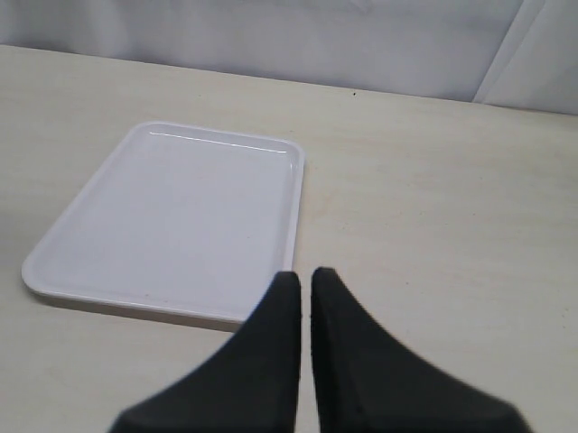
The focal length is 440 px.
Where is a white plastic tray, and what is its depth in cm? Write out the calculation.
Position in the image: (181, 227)
Edge pixels: (70, 204), (295, 236)
Apparent span = sqrt((295 - 70)**2 + (236 - 204)**2) = 227 px
Real span ~ 19.9 cm
Depth = focal length * real span / apparent span = 440 * 19.9 / 227 = 38.6 cm
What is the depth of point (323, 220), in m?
0.428
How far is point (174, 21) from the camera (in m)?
0.663
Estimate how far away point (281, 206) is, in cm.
44.0
